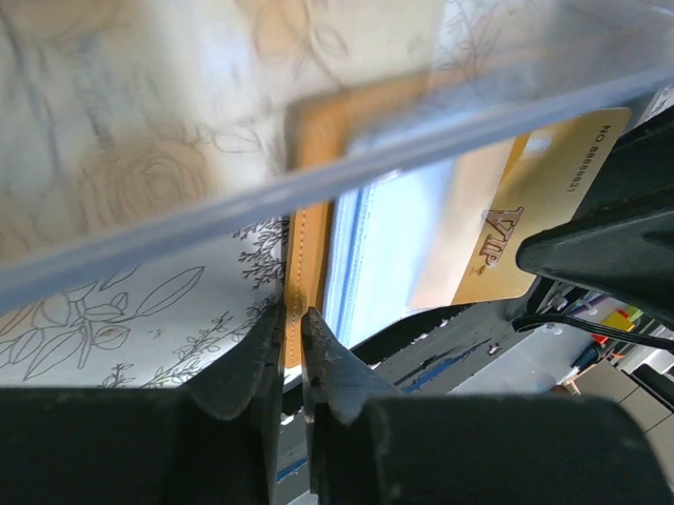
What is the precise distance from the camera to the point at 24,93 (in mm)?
67

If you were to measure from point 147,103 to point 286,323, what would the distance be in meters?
0.09

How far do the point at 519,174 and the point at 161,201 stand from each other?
4.50 inches

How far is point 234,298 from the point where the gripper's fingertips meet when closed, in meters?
0.02

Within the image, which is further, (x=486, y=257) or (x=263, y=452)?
(x=486, y=257)

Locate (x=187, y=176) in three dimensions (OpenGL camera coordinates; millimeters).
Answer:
(-32, 16, -95)

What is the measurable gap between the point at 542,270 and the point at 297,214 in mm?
87

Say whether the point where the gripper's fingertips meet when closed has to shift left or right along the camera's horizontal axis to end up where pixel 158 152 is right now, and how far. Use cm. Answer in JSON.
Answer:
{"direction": "left", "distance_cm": 2.0}

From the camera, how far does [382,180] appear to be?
0.13 metres

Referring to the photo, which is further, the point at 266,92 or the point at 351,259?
the point at 351,259

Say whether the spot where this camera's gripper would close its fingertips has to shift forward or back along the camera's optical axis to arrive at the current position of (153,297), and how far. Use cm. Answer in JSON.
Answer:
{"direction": "back", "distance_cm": 3.7}

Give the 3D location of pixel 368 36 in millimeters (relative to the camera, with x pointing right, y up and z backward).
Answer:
(7, 48, -102)

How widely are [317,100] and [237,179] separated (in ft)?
0.09

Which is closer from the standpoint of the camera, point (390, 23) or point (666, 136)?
point (390, 23)

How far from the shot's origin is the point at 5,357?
9.5 centimetres

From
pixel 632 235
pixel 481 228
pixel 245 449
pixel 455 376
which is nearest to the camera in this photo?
pixel 245 449

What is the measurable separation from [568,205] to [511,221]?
1.9cm

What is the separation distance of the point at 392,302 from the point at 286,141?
0.286 feet

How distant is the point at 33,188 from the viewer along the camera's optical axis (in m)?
0.08

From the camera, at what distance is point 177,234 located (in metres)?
0.10

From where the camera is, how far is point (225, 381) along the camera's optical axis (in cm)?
8.2

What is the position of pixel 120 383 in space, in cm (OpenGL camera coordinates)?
(-6.2, -3.8, -12.4)

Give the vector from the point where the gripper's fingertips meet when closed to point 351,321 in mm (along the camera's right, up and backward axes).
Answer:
(20, -5, -20)

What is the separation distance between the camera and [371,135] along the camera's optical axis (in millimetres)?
122

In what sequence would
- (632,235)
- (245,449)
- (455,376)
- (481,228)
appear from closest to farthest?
(245,449) → (632,235) → (481,228) → (455,376)

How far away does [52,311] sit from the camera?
3.74 inches

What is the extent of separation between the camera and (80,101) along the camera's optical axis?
73 mm
